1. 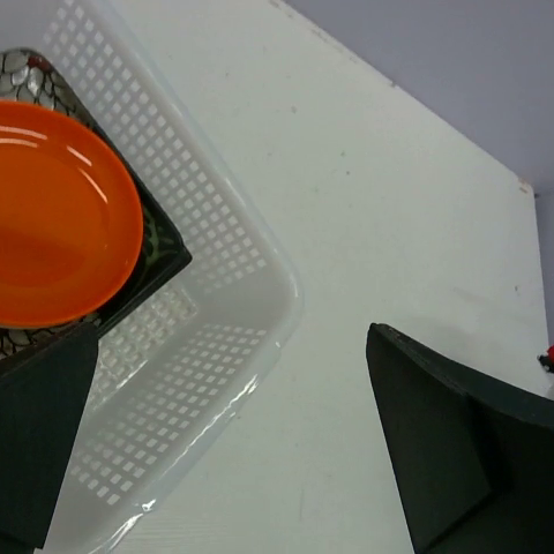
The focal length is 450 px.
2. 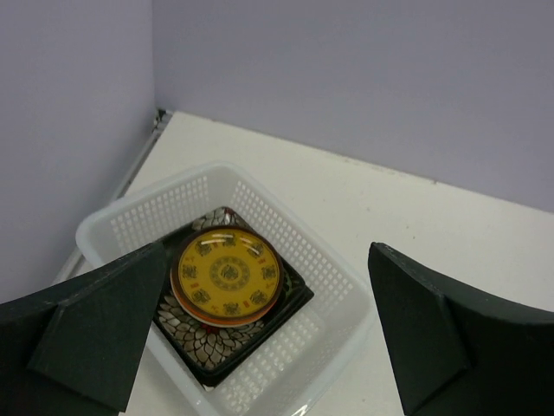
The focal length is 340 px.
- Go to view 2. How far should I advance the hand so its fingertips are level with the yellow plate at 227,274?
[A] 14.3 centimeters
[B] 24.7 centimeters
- [A]
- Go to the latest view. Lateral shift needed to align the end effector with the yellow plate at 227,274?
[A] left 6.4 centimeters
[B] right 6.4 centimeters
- [A]
